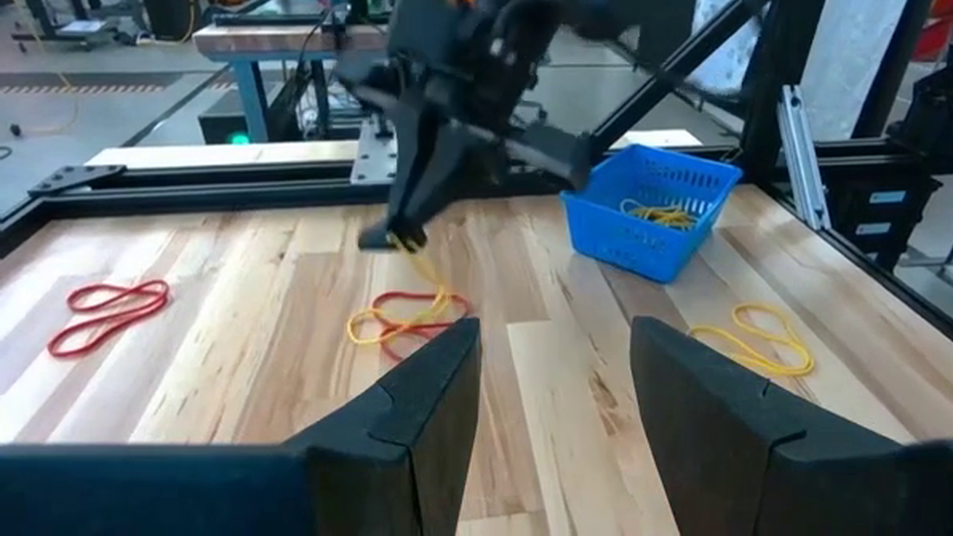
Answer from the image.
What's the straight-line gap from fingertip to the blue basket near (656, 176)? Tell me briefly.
Approximately 44.5 centimeters.

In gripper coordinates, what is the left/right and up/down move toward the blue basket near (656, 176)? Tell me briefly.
You'd move 13.1 centimeters to the right and 5.2 centimeters down.

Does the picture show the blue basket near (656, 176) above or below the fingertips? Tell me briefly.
The blue basket near (656, 176) appears above the fingertips in the picture.

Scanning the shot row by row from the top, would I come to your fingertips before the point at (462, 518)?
Yes.

